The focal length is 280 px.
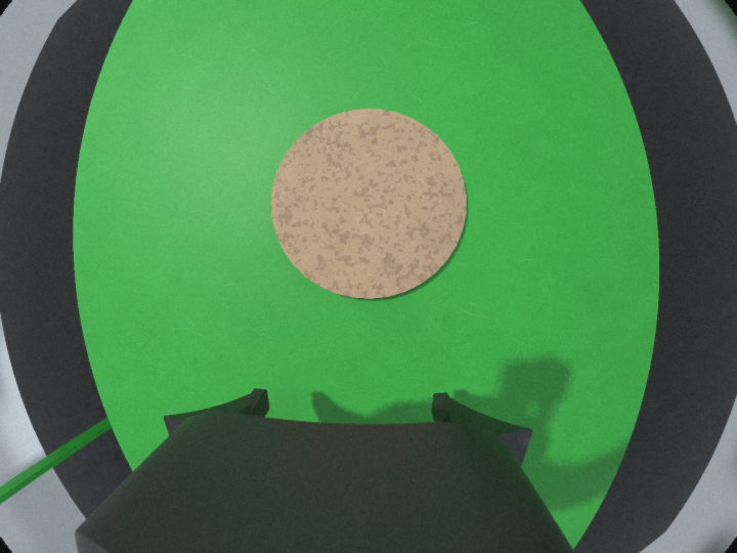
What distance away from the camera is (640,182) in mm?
134

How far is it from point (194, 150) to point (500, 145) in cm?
18.8

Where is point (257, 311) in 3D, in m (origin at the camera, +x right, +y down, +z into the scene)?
(-0.063, 0.020, 0.150)

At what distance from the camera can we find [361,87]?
0.138 metres

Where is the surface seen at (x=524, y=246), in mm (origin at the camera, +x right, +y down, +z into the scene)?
(89, -17, 142)

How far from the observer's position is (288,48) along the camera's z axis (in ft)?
0.450

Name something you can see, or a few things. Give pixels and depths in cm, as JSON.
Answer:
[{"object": "coaster", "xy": [369, 203], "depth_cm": 13.9}]

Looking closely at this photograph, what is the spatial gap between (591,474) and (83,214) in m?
0.513

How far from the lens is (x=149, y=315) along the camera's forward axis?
0.503 feet

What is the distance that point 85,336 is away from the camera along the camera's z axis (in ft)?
0.521

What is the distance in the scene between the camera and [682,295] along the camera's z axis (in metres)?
0.928

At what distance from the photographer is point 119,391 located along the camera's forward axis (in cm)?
16.1

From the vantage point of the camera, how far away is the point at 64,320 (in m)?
1.071

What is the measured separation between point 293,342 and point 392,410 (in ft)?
0.229

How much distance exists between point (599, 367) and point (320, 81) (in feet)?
0.873
